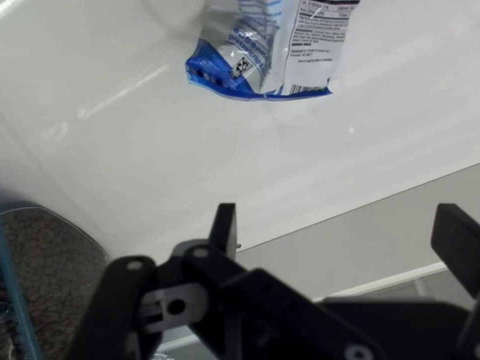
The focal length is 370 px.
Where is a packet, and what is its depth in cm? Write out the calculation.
Location: (277, 47)
Edges: (194, 50), (341, 50)
Apparent span = 341 - 194 = 147 px
Actual span: about 10.8 cm
Depth = focal length * actual span / apparent span = 370 * 10.8 / 147 = 27.2 cm
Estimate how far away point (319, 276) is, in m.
0.447
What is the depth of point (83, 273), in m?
0.435
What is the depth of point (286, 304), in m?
0.085
